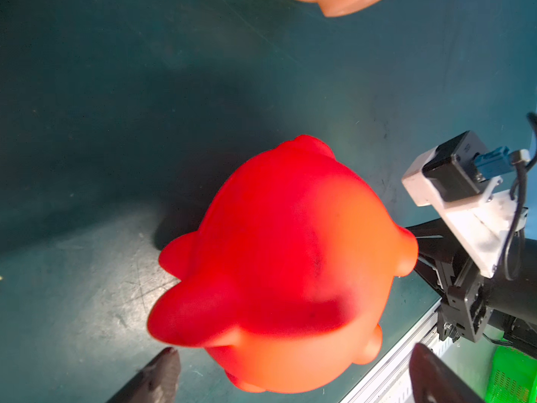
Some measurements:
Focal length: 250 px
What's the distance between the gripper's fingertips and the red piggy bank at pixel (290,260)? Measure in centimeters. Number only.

2.9

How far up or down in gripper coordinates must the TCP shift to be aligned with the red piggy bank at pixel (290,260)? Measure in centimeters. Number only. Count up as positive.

2.8

